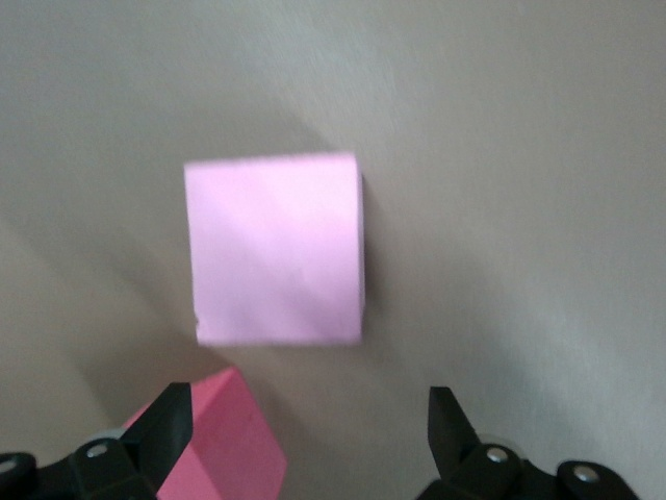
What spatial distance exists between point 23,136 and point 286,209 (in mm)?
164

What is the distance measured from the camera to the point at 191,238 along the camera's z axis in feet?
0.46

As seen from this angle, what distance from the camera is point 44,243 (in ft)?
0.69

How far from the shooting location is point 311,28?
184mm

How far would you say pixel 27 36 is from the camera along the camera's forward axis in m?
0.20

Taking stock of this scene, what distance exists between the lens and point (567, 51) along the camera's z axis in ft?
0.58

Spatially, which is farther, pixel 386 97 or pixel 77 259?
pixel 77 259

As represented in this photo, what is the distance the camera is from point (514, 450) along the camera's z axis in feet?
0.35

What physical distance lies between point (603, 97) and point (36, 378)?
0.32 m

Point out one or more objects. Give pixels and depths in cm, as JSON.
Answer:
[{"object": "loose pink block", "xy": [276, 250], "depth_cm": 13.8}]

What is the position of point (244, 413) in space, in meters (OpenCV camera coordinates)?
(-0.045, 0.077, 0.196)

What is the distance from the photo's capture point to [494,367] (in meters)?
0.20

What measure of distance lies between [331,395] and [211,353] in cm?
6.6

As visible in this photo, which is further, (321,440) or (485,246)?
(321,440)

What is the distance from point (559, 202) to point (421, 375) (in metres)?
0.10

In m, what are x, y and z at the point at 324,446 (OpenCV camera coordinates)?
(-0.006, 0.101, 0.211)

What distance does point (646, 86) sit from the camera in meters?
0.17

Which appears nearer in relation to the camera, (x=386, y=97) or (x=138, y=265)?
(x=386, y=97)
